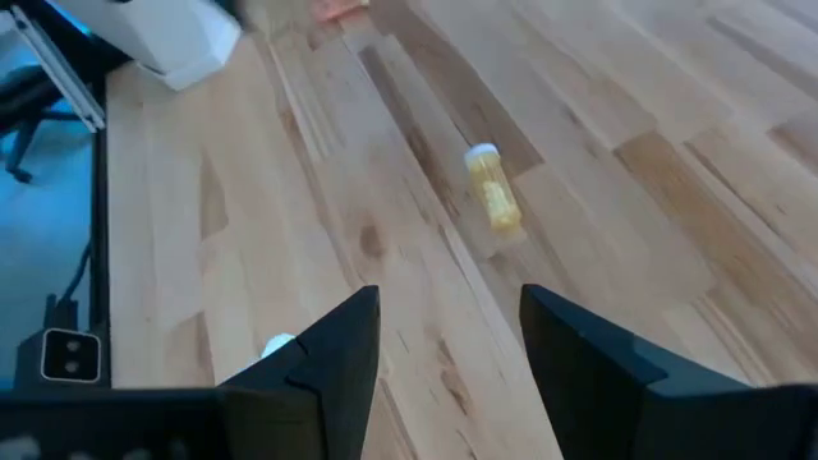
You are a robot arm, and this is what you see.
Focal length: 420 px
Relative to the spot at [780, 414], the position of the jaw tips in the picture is higher.
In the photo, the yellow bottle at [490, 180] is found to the right of the gripper.
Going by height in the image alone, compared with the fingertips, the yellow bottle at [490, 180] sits higher.
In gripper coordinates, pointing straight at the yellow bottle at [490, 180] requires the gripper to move down.
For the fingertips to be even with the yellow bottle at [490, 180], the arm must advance 22.5 cm.
